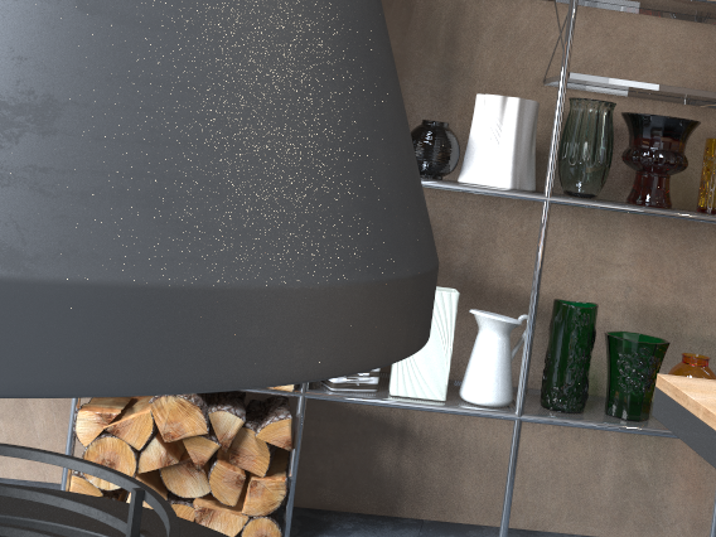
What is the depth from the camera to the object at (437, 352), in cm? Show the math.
Edges: (438, 286), (424, 399)
Real size across the line of sight ≈ 30.4 cm
Size in the image = √((438 - 424)² + (399 - 286)²) = 114 px
Focal length ≈ 1120 px
Distance from the camera = focal length × real size / size in the image = 1120 × 30.4 / 114 = 298.7 cm
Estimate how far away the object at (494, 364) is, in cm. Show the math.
Edges: (499, 314), (486, 407)
Real size across the line of sight ≈ 25.3 cm
Size in the image = √((499 - 486)² + (407 - 314)²) = 94 px
Distance from the camera = focal length × real size / size in the image = 1120 × 25.3 / 94 = 301.4 cm
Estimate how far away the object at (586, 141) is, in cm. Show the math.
Edges: (591, 98), (578, 196)
Real size across the line of sight ≈ 26.6 cm
Size in the image = √((591 - 578)² + (196 - 98)²) = 99 px
Distance from the camera = focal length × real size / size in the image = 1120 × 26.6 / 99 = 300.9 cm
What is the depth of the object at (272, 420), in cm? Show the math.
Edges: (278, 396), (278, 447)
Real size across the line of sight ≈ 13.6 cm
Size in the image = 447 - 396 = 51 px
Distance from the camera = focal length × real size / size in the image = 1120 × 13.6 / 51 = 298.7 cm
